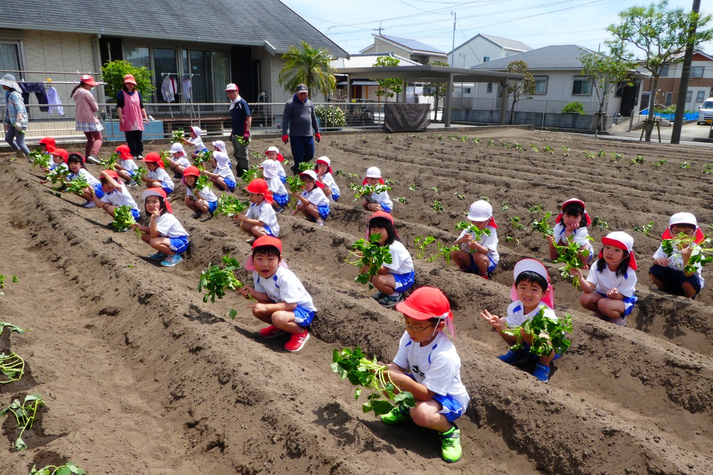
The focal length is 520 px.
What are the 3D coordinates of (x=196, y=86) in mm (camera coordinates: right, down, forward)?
(-6487, -6146, 21156)

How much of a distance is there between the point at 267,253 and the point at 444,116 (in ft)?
72.6

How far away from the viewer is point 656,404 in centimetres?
420

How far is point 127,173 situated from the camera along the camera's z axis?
1041cm

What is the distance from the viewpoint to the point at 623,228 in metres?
8.30

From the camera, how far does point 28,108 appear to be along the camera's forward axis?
575 inches

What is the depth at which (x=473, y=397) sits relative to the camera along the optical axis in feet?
13.2

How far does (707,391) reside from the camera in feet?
13.4

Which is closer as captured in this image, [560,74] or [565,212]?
[565,212]

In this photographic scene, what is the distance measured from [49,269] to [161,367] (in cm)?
318

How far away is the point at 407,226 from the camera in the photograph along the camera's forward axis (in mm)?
8219

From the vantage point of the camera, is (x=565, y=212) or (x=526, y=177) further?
(x=526, y=177)

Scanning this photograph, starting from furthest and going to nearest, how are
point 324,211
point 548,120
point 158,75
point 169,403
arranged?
1. point 548,120
2. point 158,75
3. point 324,211
4. point 169,403

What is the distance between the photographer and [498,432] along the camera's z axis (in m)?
3.80

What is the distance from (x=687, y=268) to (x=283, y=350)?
4228mm

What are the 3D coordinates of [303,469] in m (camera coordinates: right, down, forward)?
(-0.32, 1.39, 3.11)

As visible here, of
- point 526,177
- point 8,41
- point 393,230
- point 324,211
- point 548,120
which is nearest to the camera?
point 393,230

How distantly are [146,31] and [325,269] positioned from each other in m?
15.1

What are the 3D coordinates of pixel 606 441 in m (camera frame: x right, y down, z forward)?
(1.66, 1.36, 3.47)

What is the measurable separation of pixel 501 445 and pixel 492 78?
2599 centimetres

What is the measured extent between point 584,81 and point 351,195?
28461 millimetres

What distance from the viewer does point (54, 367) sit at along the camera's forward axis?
407cm

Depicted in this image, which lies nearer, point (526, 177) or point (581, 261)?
point (581, 261)
